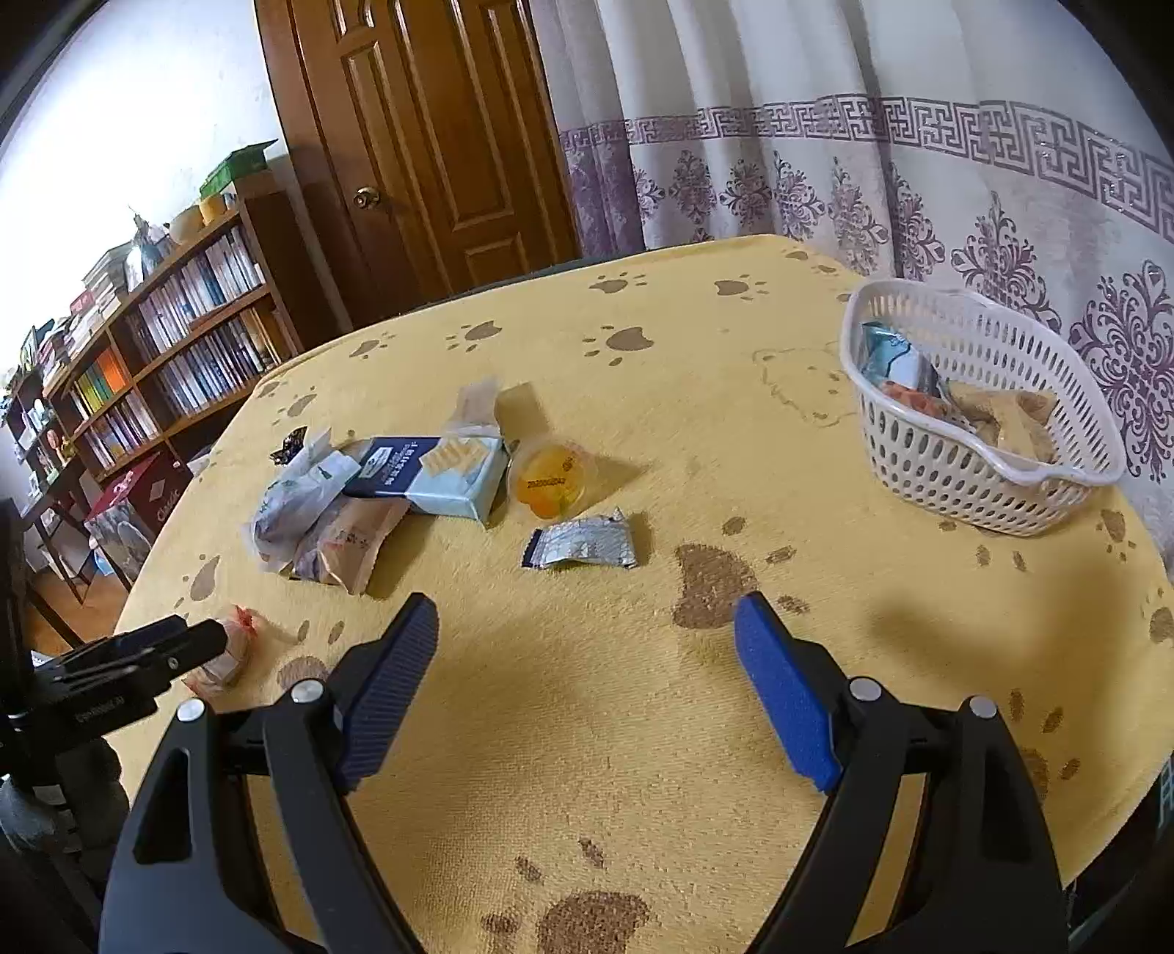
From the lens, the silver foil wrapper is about 20.1 centimetres away.
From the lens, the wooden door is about 94.2 centimetres away.
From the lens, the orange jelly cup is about 22.3 centimetres away.
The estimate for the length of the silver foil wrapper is 5.0 centimetres.
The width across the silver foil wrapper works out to 2.1 centimetres.
